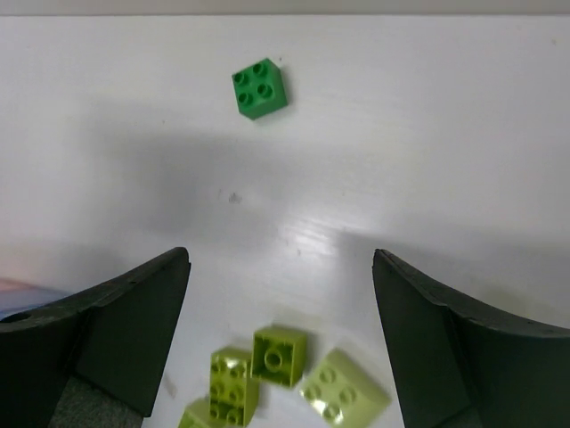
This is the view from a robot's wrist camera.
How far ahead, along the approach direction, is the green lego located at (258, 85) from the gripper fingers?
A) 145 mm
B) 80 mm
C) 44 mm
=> A
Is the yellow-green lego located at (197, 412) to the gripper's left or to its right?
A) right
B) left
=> B
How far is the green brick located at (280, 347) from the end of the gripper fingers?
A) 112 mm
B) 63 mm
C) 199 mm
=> A
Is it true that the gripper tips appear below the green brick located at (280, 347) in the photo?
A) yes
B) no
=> B
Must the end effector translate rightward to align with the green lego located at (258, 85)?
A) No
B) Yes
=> A
